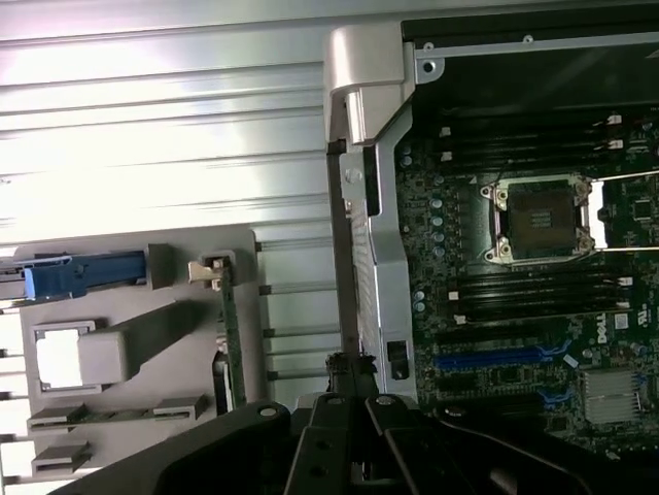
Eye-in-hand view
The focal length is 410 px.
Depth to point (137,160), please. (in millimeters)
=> around 370 mm
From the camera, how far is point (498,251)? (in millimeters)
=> around 351 mm
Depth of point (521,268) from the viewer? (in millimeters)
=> around 353 mm
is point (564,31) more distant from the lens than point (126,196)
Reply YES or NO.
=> NO
